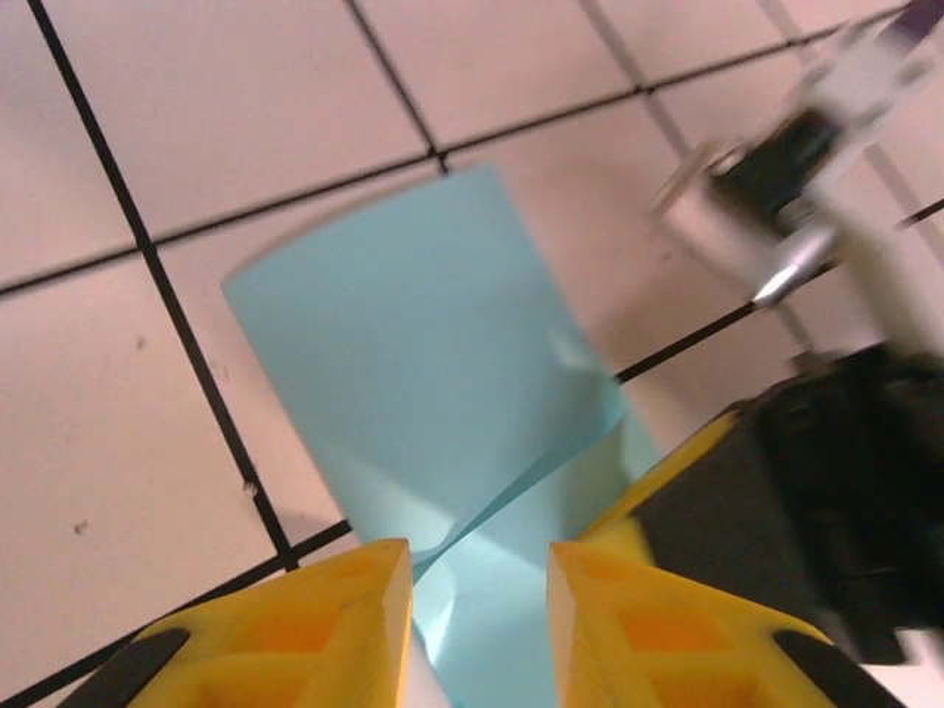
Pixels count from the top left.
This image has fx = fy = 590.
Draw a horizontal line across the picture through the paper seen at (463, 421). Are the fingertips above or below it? Below
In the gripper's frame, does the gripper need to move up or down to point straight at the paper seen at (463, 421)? Down
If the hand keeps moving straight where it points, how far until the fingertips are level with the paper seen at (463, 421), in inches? ~3.3 inches
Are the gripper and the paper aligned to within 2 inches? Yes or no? Yes
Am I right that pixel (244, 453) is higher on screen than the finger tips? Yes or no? Yes
